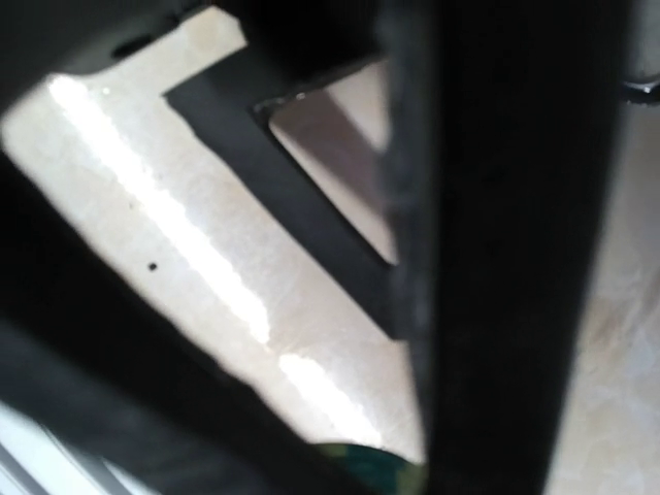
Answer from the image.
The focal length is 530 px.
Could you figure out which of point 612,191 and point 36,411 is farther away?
Point 612,191

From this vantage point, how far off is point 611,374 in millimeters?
158 mm

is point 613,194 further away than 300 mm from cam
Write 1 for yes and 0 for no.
0

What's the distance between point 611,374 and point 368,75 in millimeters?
123 mm

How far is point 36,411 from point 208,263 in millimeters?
125 mm

